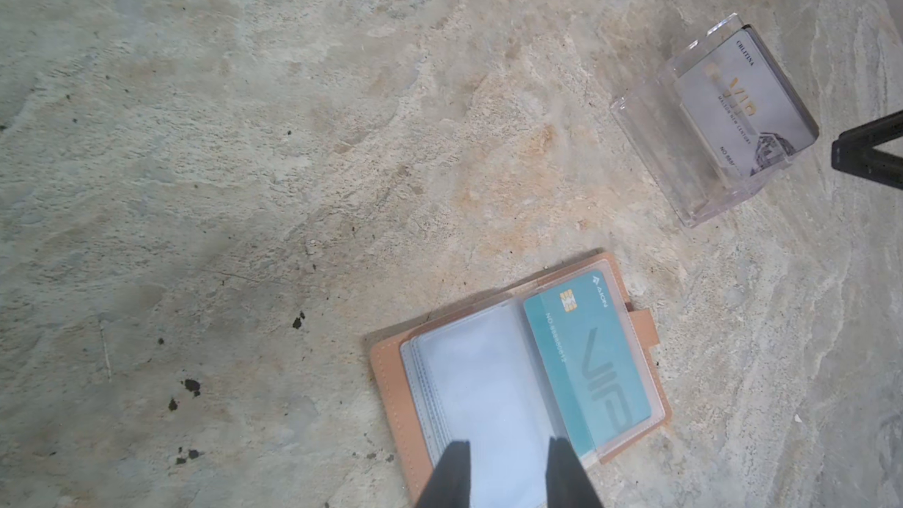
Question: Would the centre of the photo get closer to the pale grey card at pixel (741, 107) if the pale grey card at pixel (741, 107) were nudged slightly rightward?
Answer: No.

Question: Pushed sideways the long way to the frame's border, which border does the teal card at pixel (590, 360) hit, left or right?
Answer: Left.

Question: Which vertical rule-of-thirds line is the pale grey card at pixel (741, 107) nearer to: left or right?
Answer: Right.

